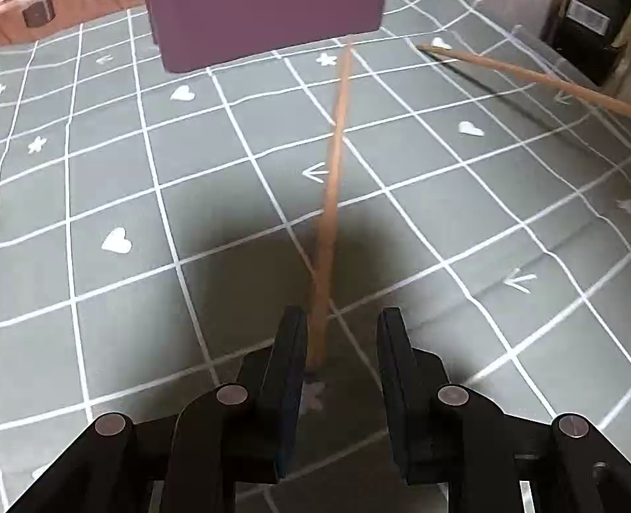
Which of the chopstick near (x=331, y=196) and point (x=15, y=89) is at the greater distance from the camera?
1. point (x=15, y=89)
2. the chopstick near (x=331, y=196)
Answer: 1. point (x=15, y=89)
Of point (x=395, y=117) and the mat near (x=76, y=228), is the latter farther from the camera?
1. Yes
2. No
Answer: 2. No
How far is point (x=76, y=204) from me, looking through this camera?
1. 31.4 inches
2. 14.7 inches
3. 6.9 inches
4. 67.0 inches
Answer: 3. 6.9 inches
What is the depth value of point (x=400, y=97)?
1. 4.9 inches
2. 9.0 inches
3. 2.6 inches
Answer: 2. 9.0 inches
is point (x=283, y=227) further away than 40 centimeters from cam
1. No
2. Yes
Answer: 1. No
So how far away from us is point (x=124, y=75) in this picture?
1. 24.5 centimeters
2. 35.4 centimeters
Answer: 1. 24.5 centimeters
